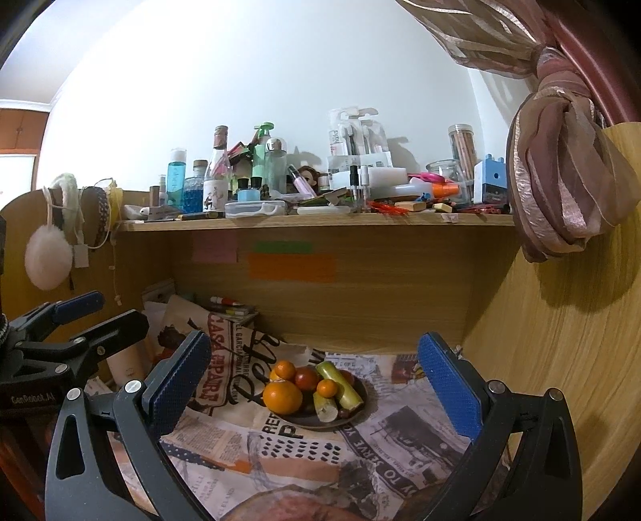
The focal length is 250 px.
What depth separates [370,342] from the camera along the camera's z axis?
0.548 metres

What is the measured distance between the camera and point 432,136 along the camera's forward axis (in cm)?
45.2

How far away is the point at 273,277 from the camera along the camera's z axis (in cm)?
57.5

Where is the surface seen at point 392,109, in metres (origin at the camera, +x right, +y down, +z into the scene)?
(0.179, -0.354, 0.461)

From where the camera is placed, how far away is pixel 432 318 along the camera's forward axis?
1.653 ft

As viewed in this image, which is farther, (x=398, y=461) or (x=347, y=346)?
(x=347, y=346)

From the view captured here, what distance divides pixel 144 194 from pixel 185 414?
1.692ft

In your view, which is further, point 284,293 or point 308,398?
point 284,293

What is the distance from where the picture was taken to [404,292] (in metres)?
0.511

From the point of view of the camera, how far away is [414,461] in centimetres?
25.0

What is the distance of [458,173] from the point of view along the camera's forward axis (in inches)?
14.01

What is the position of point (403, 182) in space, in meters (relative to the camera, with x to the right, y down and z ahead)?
(0.142, -0.130, 0.358)

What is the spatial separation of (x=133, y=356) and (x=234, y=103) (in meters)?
0.670

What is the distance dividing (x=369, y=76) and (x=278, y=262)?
1.663ft

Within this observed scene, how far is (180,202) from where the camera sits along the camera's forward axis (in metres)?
0.479

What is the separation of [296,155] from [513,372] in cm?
59.7

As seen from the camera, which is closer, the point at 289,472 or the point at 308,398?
the point at 289,472

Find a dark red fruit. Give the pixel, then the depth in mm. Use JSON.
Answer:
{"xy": [307, 378], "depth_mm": 401}
